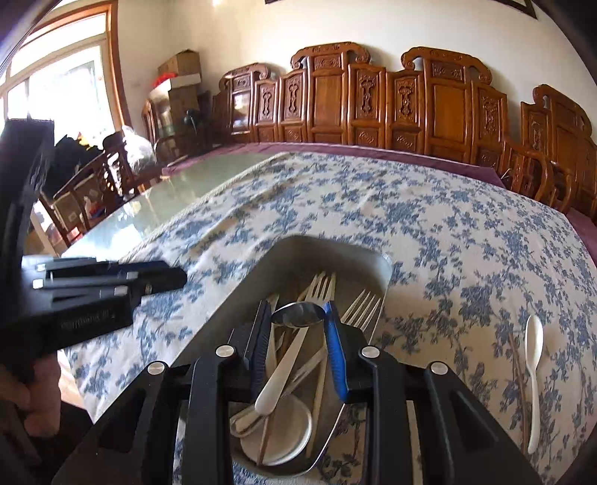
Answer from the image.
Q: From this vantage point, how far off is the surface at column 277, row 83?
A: 1258 mm
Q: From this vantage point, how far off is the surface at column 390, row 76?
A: 909 mm
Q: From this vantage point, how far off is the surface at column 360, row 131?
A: 1146 mm
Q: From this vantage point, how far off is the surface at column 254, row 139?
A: 1532 mm
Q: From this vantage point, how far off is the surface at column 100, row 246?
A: 417 mm
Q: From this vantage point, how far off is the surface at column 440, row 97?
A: 821 mm
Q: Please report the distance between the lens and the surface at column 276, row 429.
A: 124 mm
